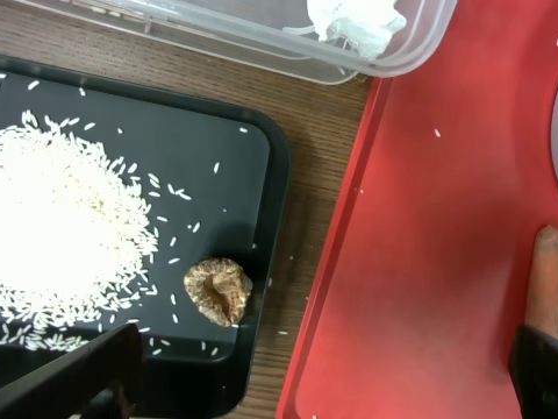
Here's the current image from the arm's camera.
Teleop question: on the wrist feed, do I drive up or down to aim at the black tray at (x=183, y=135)? Up.
Side of the black tray with respect to the end effector: left or right? Left.
Along the approach direction, how far must the gripper still advance to reach the black tray (millimetres)? A rough figure will do. Spell it out. One hundred forty-one millimetres.
